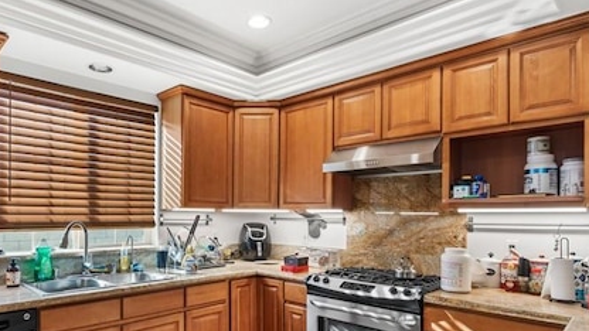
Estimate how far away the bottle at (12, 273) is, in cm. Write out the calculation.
Opposite edges: (12, 258), (12, 287)
True size ~ 17.9 cm
Apparent size = 287 - 258 = 29 px
Focal length ~ 400 px
Distance = focal length * true size / apparent size = 400 * 17.9 / 29 = 246.9 cm
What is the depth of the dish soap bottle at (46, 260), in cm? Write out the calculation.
Opposite edges: (43, 239), (46, 280)
True size ~ 28.3 cm
Apparent size = sqrt((46 - 43)**2 + (280 - 239)**2) = 41 px
Distance = focal length * true size / apparent size = 400 * 28.3 / 41 = 276.1 cm
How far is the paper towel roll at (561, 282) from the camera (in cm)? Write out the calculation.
Opposite edges: (560, 257), (563, 302)
True size ~ 24.2 cm
Apparent size = sqrt((563 - 560)**2 + (302 - 257)**2) = 45 px
Distance = focal length * true size / apparent size = 400 * 24.2 / 45 = 215.1 cm
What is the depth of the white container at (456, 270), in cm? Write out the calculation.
Opposite edges: (456, 247), (456, 293)
True size ~ 27.2 cm
Apparent size = 293 - 247 = 46 px
Distance = focal length * true size / apparent size = 400 * 27.2 / 46 = 236.5 cm
